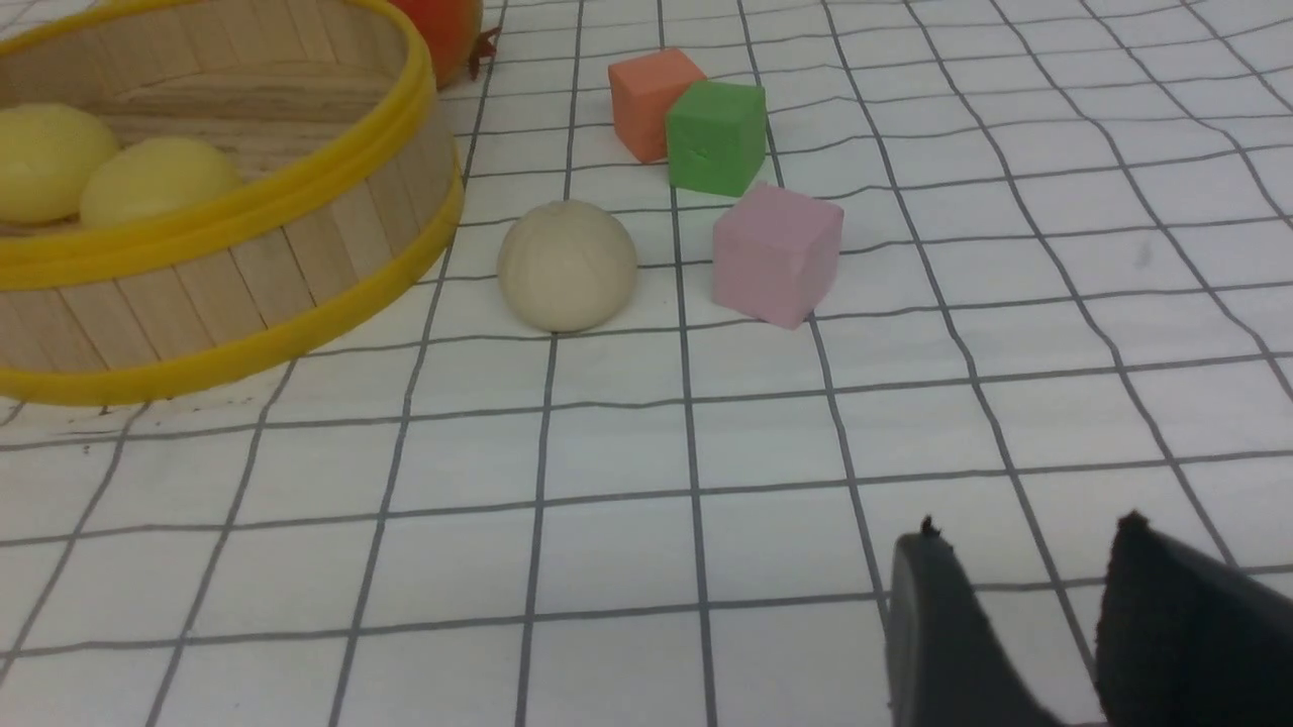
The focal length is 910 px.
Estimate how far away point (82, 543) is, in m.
0.274
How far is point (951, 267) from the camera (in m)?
0.345
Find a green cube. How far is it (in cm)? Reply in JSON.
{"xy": [717, 136], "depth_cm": 37.3}
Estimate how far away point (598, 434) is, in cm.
29.2
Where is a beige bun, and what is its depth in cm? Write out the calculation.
Position in the image: (567, 266)
Endpoints: (497, 266), (637, 266)
Span in the image = 637 - 497 = 140 px
Real span ≈ 5.1 cm
Depth = focal length · real span / span in the image = 910 · 5.1 / 140 = 33.1 cm
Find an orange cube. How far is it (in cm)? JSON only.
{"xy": [651, 102], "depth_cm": 39.5}
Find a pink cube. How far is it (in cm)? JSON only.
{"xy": [777, 255], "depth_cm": 30.5}
